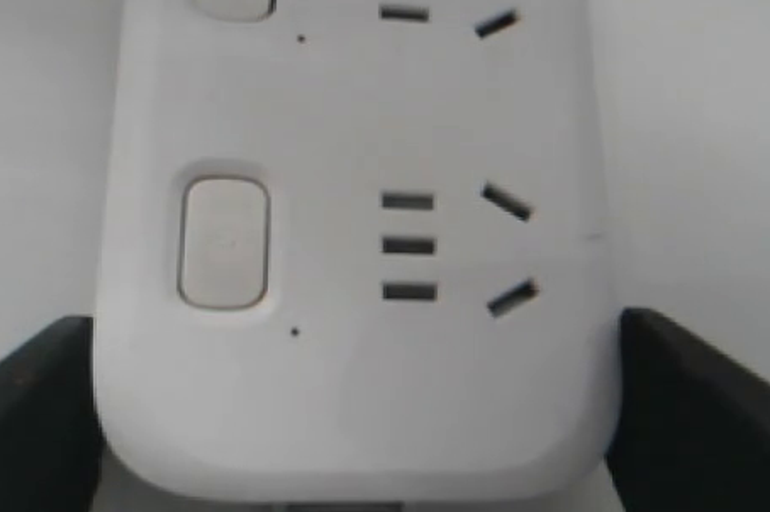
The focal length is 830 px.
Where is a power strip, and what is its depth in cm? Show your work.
Position in the image: (357, 307)
Opposite edges: (112, 160), (601, 160)
Apparent size = 601 - 112 = 489 px
Real size ≈ 6.8 cm
Depth = focal length * real size / apparent size = 830 * 6.8 / 489 = 11.5 cm
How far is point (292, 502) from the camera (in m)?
0.103
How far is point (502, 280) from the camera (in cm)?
11.2
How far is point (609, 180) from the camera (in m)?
0.151
